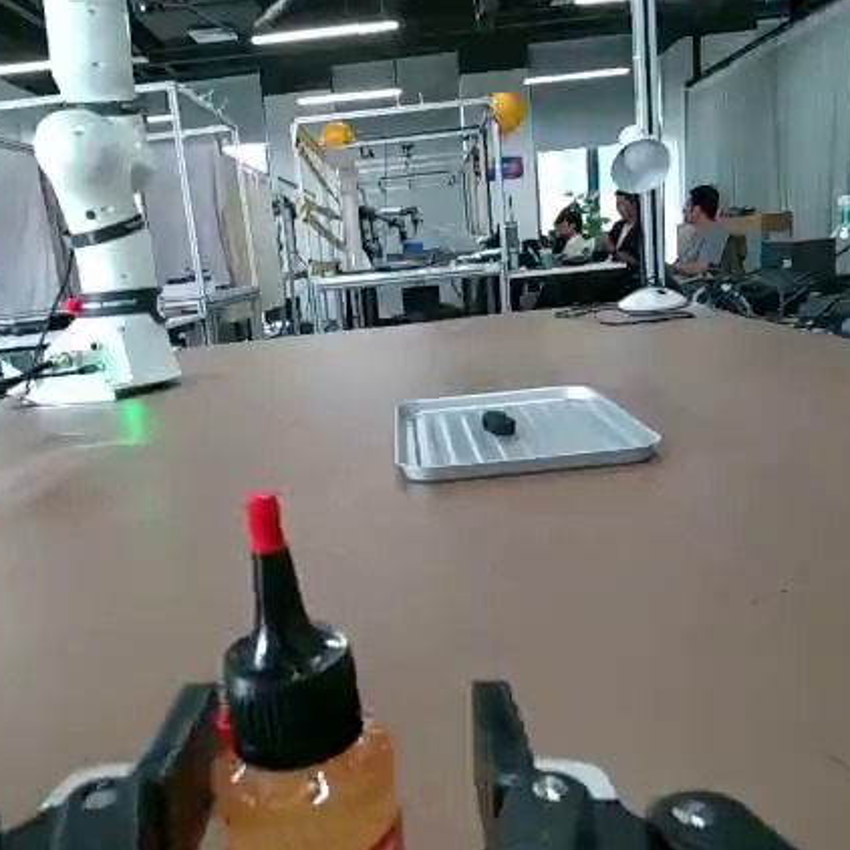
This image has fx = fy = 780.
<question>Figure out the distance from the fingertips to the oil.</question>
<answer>35 millimetres</answer>
